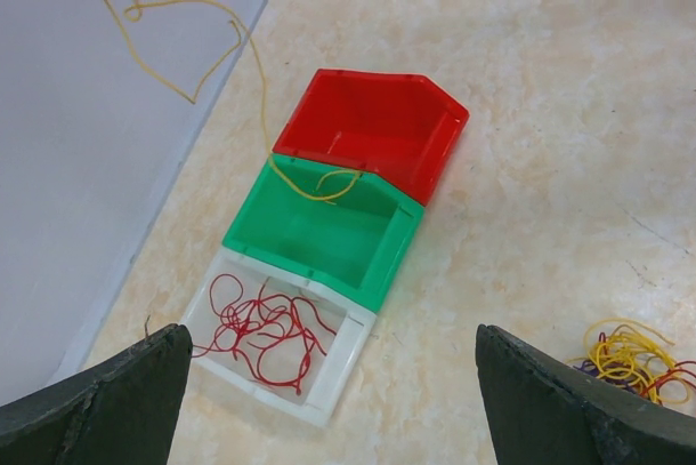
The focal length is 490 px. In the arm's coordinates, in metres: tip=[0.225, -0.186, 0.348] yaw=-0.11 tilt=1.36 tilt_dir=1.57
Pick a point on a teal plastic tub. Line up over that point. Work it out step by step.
Teal plastic tub: pixel (338, 242)
Where the gripper would land: (512, 454)
Gap right in the picture ≈ -0.152 m
Gap up in the picture ≈ 0.236 m
Picture right, in the arm's axes = (cos(yaw), sin(yaw)) = (cos(-0.11), sin(-0.11)) = (0.994, -0.110)
Picture up, in the arm's axes = (-sin(yaw), cos(yaw)) = (0.110, 0.994)
Move = gap right × picture right + gap up × picture up = -0.152 × (0.994, -0.110) + 0.236 × (0.110, 0.994) = (-0.125, 0.251) m
Goal = tip + move = (0.225, -0.186) + (-0.125, 0.251) = (0.100, 0.065) m
Length of the move = √((-0.125)² + 0.251²) = 0.280 m
Lined up already (within 0.02 m)? 0.280 ≥ 0.02, so no
